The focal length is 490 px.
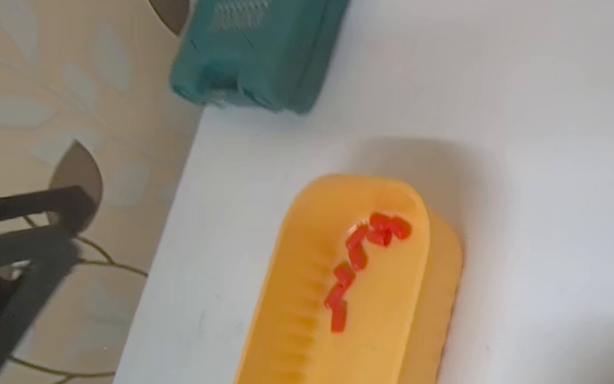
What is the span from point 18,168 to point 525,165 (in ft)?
1.99

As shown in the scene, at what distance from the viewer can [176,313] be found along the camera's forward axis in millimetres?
678

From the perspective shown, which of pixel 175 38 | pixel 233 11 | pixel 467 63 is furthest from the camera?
pixel 175 38

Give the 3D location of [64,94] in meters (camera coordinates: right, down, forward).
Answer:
(-0.277, -0.107, 0.749)

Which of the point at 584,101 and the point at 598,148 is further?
the point at 584,101

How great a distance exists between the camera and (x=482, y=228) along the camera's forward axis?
377 mm

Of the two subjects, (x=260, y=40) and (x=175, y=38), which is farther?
(x=175, y=38)

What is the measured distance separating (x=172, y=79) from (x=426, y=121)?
0.39 m

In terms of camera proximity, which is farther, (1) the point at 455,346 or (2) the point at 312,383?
(2) the point at 312,383

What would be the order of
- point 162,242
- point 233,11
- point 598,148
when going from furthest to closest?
point 162,242 > point 233,11 > point 598,148

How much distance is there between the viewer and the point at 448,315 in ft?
1.20

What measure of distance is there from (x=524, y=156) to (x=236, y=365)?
36.6cm

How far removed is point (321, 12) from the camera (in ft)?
1.89

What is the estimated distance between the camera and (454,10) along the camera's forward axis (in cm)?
48.1

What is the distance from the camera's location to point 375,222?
0.45 m

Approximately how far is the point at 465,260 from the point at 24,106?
57.4 cm

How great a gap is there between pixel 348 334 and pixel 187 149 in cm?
47.3

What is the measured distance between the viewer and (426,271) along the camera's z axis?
13.20 inches

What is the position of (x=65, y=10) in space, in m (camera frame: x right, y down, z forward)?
(-0.270, -0.200, 0.746)

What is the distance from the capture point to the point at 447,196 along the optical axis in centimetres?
41.5

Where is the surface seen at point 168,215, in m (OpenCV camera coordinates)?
(-0.186, 0.037, 0.829)

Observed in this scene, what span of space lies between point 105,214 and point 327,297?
42.0 cm

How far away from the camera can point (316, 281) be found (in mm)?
476
